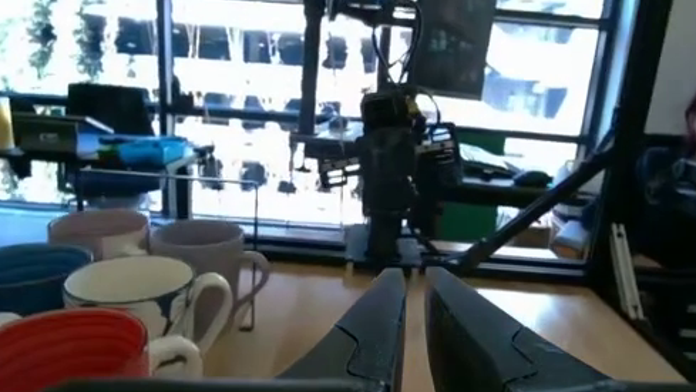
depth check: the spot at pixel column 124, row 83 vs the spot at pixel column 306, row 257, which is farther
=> spot at pixel column 124, row 83
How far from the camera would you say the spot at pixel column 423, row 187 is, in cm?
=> 122
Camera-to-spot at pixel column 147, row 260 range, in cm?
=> 36
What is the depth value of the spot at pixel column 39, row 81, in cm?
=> 321
